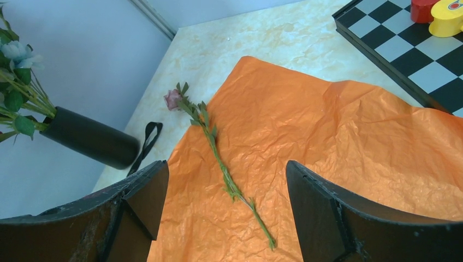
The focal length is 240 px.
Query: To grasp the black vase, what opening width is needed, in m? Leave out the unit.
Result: 0.085
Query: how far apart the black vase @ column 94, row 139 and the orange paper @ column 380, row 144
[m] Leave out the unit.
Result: 0.587
